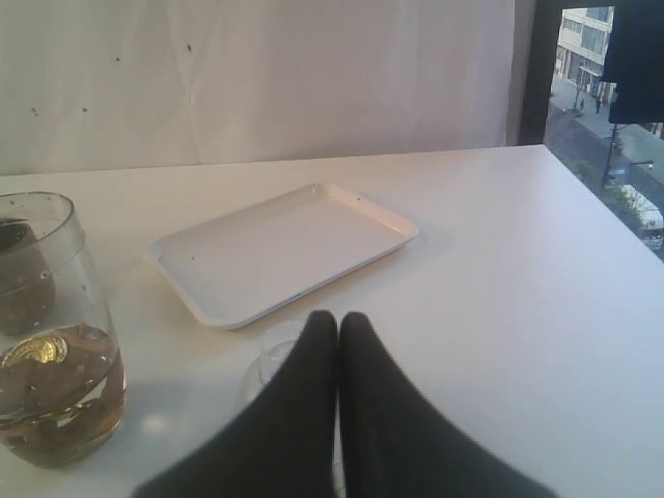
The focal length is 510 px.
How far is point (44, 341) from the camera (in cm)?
27.3
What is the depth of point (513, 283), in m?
0.45
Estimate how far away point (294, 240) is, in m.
0.54
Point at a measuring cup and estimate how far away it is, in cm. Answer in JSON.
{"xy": [47, 331], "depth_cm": 27.2}
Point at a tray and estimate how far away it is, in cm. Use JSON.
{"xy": [279, 250], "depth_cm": 52.1}
